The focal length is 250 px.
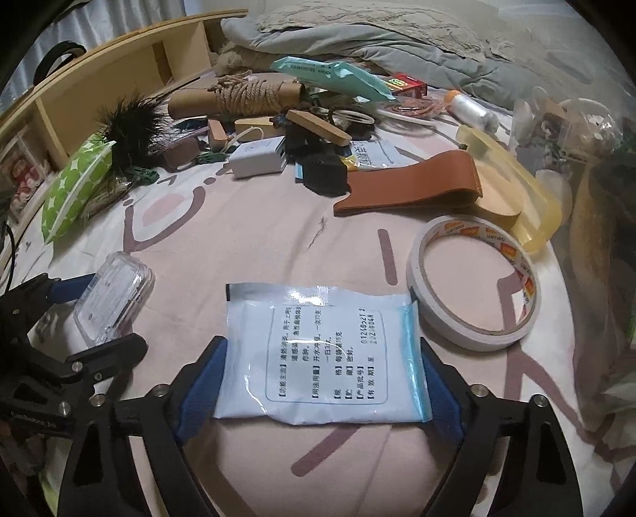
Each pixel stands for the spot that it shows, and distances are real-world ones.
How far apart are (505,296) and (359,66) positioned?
689mm

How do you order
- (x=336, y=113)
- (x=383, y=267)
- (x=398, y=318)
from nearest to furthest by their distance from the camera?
1. (x=398, y=318)
2. (x=383, y=267)
3. (x=336, y=113)

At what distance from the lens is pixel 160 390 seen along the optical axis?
6.7 cm

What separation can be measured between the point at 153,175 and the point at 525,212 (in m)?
0.36

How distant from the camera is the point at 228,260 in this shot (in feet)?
0.47

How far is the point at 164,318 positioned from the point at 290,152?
6.49 inches

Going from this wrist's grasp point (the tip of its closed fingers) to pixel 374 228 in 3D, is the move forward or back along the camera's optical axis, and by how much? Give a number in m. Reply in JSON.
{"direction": "forward", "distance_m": 0.020}

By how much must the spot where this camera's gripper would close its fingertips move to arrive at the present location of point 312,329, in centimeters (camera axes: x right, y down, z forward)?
(-0.5, -1.2, -2.4)

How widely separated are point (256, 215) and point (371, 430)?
0.15m

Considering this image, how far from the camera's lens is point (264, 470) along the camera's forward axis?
0.242 feet

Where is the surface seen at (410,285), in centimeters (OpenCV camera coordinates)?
(4.6, 0.6, 12.0)

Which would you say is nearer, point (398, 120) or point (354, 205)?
point (354, 205)

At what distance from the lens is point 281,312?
11.1 cm

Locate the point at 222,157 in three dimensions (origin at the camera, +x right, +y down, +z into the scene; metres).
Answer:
(-0.107, -0.126, 0.231)

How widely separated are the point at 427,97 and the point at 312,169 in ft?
0.84

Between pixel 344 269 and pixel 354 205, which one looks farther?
pixel 354 205

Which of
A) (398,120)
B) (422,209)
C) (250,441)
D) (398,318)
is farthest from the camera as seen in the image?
(398,120)

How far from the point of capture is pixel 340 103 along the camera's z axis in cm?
23.5

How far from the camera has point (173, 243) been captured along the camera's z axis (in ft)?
0.52

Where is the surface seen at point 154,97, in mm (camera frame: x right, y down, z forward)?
(-586, -619, 541)

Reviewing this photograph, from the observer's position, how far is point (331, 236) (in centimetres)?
14.8

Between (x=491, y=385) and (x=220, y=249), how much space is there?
172 millimetres

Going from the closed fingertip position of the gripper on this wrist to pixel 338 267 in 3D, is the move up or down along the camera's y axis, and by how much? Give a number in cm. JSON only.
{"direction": "up", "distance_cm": 4.0}

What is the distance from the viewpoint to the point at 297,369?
0.310ft

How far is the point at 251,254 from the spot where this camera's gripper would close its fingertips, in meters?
0.07

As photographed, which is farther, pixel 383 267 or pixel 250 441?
pixel 383 267

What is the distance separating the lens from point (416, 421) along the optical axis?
8.1 cm
